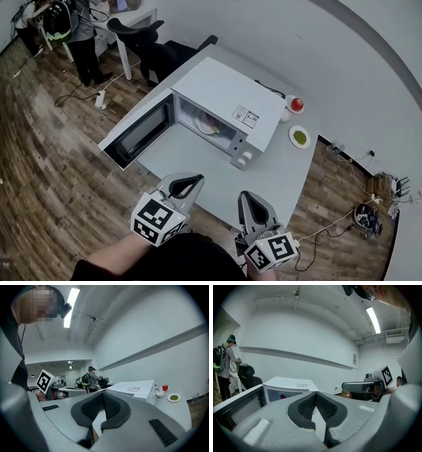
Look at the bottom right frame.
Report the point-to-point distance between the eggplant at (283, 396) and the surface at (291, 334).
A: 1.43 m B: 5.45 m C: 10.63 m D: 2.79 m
A
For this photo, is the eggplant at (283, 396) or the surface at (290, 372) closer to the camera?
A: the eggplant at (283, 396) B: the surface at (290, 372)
A
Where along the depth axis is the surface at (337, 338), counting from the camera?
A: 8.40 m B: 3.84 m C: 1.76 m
C
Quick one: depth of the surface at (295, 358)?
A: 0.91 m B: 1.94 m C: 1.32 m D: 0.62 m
C
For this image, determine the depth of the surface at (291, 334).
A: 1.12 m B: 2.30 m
A
